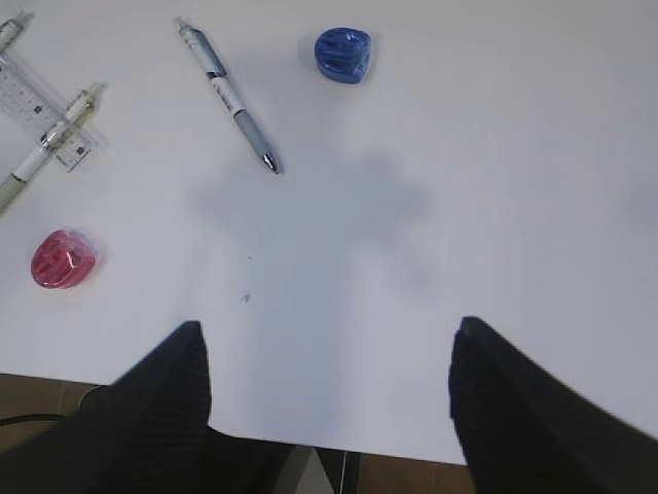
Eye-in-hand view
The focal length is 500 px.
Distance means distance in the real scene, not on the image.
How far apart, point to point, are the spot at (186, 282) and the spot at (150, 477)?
That's roughly 30.4 centimeters.
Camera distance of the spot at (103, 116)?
Approximately 40.1 centimeters.
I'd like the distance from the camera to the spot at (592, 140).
36.6 centimeters or so.
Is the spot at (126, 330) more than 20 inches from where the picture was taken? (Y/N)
N.
